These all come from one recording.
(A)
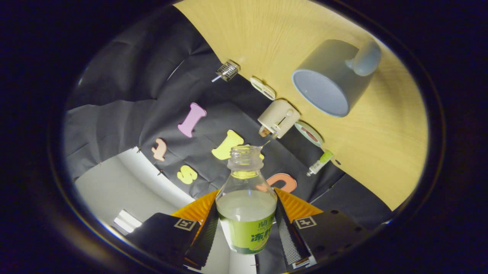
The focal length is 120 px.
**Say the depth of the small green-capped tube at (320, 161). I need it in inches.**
24.0 in

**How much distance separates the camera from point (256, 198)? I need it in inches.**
3.9 in

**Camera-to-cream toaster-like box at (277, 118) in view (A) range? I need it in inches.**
19.1 in

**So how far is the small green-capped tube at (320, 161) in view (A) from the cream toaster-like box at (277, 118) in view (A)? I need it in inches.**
16.1 in

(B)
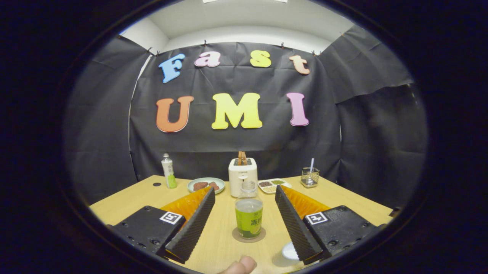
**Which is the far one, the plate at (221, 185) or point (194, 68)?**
Point (194, 68)

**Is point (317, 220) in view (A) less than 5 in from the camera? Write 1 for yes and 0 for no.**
1

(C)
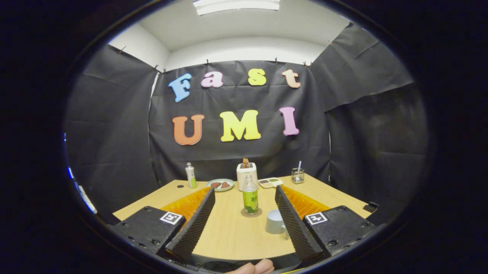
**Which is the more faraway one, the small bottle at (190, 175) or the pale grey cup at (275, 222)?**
The small bottle

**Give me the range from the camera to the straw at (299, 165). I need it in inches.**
31.6 in

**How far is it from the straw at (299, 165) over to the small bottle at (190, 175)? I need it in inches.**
29.9 in

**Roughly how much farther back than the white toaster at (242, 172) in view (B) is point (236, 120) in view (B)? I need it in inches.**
12.4 in

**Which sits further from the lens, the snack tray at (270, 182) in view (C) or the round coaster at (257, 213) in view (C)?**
The snack tray

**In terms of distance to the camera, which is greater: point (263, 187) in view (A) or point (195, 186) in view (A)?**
Point (195, 186) in view (A)

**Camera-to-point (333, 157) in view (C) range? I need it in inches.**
38.6 in

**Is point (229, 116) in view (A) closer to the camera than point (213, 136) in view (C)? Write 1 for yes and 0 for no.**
1

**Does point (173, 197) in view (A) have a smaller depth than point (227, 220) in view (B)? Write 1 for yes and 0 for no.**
0

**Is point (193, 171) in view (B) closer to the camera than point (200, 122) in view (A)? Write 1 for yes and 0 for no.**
1

